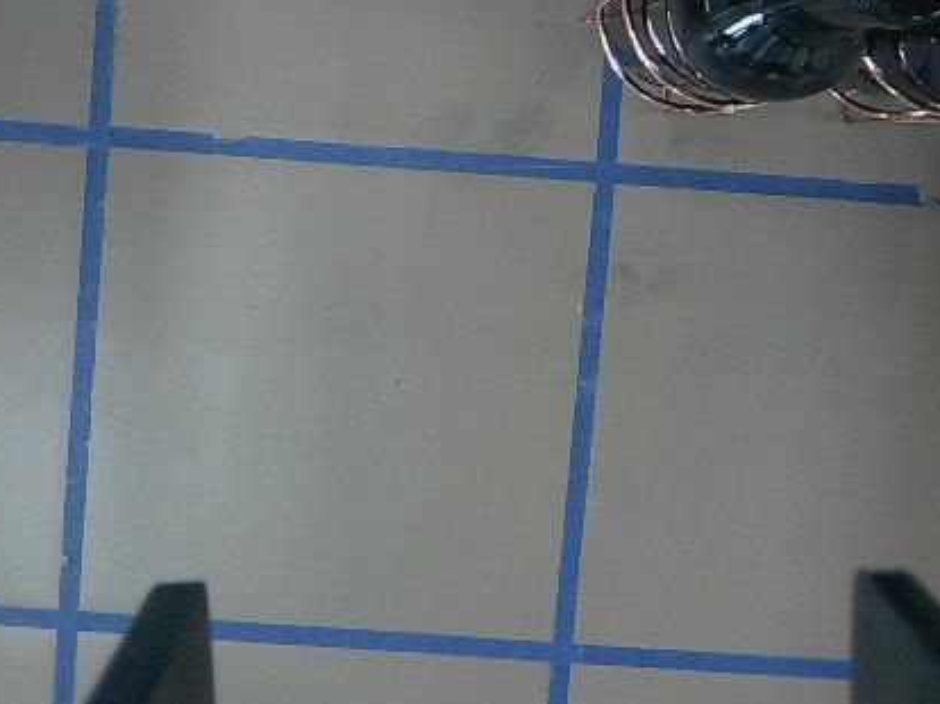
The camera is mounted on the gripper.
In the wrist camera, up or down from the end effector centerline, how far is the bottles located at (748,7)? A correction of 10.6cm up.
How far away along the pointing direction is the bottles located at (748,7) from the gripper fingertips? 18.0cm ahead.
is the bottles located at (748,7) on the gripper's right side yes
